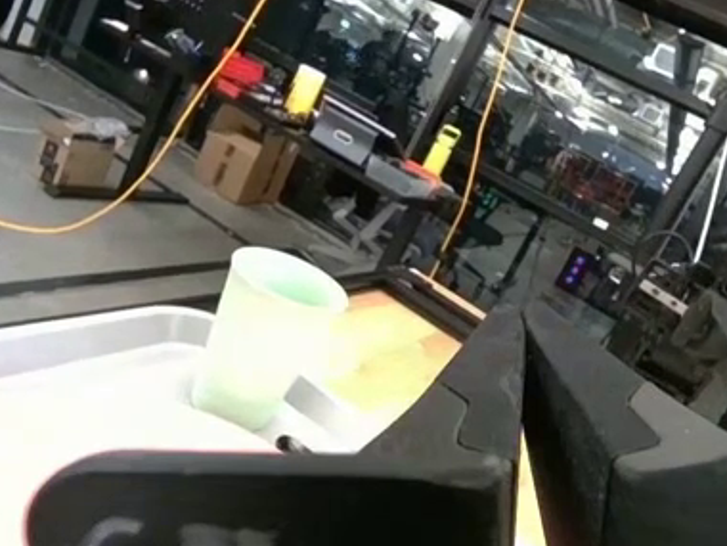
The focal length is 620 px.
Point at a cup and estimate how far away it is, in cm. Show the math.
Position in the image: (257, 347)
Opposite edges: (232, 420), (298, 259)
Apparent size = sqrt((298 - 232)^2 + (420 - 259)^2) = 174 px
Actual size: about 11.6 cm
Depth = focal length * actual size / apparent size = 620 * 11.6 / 174 = 41.3 cm
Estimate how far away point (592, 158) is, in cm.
337.2
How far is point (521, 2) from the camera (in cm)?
321.1
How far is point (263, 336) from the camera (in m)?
0.393
